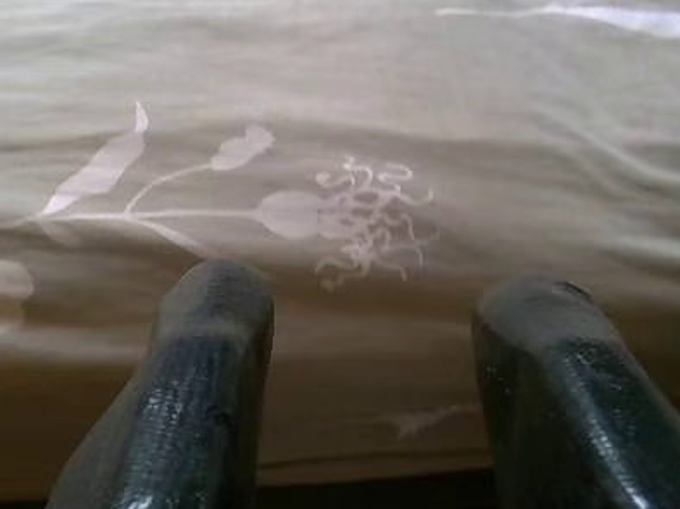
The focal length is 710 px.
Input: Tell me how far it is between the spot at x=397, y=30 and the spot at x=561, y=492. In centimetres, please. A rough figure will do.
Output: roughly 32 cm
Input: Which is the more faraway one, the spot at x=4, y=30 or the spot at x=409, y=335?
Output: the spot at x=4, y=30
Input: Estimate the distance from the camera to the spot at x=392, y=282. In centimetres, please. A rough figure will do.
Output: roughly 30 cm
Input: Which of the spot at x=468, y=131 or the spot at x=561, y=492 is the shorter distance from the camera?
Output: the spot at x=561, y=492
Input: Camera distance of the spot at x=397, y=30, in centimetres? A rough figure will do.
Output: roughly 35 cm
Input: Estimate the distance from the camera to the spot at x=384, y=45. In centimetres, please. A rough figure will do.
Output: roughly 35 cm
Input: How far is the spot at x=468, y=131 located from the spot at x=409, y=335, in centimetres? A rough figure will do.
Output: roughly 10 cm
